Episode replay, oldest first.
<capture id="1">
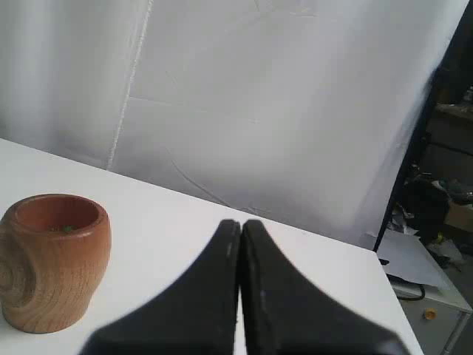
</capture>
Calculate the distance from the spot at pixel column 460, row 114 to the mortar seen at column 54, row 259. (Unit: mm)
around 3738mm

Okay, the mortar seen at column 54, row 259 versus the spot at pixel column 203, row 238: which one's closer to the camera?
the mortar seen at column 54, row 259

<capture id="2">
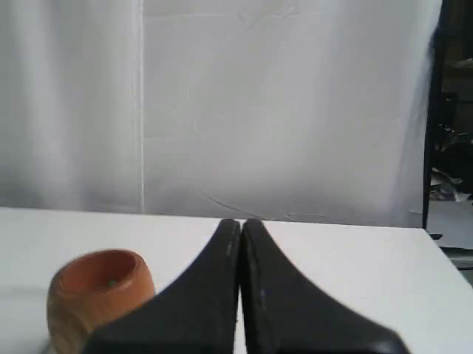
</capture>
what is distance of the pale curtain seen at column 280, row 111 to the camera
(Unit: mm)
around 761mm

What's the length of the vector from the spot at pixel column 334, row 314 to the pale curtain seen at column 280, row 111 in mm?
around 715mm

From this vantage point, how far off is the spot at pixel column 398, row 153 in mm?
around 730mm

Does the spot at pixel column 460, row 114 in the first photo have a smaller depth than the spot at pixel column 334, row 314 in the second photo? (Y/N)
N

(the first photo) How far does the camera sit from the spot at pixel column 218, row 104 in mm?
around 782mm

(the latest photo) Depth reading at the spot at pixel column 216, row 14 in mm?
around 737mm

